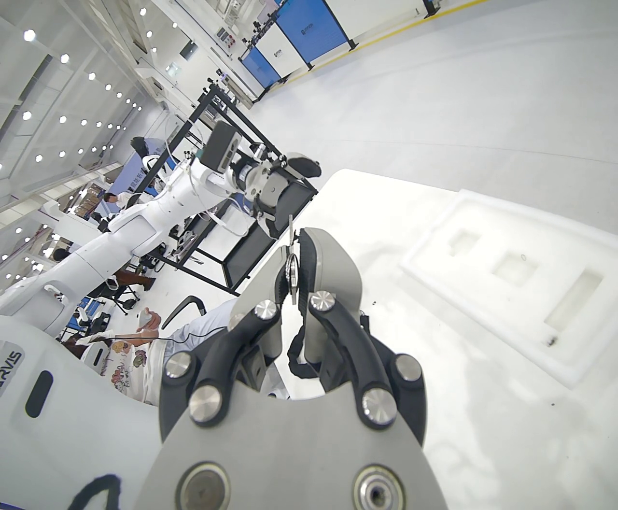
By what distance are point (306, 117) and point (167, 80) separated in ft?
15.442

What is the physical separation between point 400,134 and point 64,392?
6.768ft

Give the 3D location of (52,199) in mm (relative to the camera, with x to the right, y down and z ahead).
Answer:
(-5153, -987, 4397)

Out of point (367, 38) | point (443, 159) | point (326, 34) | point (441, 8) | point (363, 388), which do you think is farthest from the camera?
point (326, 34)

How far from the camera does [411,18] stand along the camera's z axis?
8.138ft

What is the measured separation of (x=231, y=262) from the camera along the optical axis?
1501 mm

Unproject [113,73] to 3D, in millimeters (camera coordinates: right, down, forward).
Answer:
(-4293, -3929, 4801)

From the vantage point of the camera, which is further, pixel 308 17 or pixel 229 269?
pixel 308 17

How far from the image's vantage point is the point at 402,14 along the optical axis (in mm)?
2499

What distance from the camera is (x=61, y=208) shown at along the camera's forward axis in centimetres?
489.1

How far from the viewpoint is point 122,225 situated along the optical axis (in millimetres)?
503

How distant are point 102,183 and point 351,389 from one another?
24.259ft

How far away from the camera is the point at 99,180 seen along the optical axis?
5361 mm

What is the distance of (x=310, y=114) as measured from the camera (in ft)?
10.284

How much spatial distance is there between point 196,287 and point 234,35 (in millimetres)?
5510

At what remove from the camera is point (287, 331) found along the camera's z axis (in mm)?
636

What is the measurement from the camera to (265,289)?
0.102 m

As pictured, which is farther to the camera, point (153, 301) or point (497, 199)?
point (153, 301)

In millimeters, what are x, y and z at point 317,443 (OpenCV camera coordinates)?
(3, 47, 53)

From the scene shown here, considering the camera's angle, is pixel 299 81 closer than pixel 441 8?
No

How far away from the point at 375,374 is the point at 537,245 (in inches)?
17.59

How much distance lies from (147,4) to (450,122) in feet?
21.246

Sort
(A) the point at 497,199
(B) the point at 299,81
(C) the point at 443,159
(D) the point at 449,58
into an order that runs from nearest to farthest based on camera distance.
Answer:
(A) the point at 497,199, (C) the point at 443,159, (D) the point at 449,58, (B) the point at 299,81
